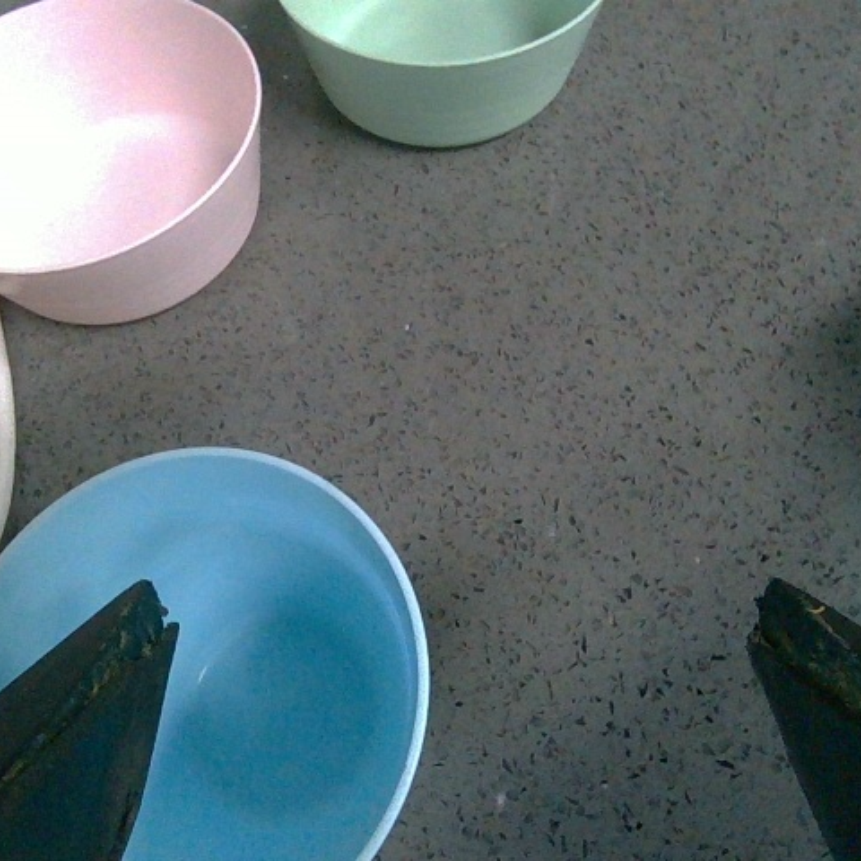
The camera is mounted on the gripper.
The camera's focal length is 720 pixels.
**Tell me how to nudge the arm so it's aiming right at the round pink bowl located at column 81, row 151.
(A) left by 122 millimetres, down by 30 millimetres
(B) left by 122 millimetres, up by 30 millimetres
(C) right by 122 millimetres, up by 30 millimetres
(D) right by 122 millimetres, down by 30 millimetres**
(B)

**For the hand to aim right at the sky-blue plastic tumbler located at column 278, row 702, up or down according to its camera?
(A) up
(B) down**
(B)

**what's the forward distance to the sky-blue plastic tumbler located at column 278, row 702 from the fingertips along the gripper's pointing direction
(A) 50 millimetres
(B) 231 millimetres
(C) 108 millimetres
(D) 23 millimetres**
(A)

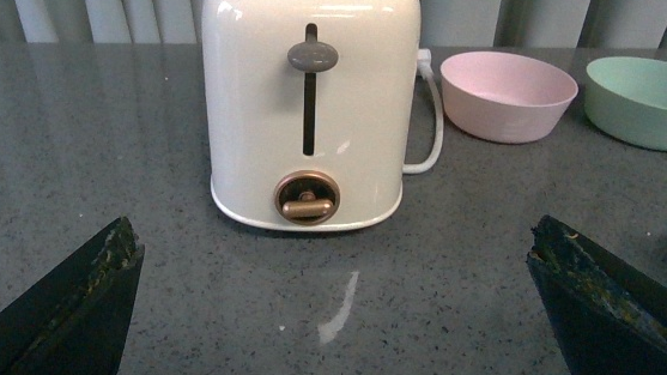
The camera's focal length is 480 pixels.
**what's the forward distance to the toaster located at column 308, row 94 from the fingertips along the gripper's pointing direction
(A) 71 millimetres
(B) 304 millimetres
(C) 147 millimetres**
(C)

